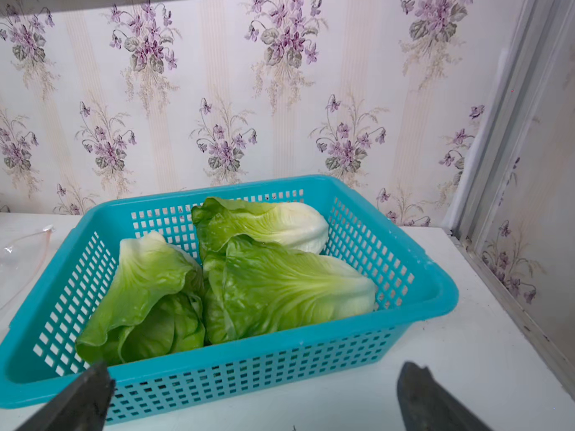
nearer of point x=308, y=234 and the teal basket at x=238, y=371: the teal basket at x=238, y=371
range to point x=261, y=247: 26.9 cm
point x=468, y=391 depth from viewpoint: 28.6 cm
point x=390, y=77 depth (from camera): 48.4 cm
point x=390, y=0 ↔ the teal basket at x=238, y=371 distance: 50.2 cm
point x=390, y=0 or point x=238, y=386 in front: point x=238, y=386
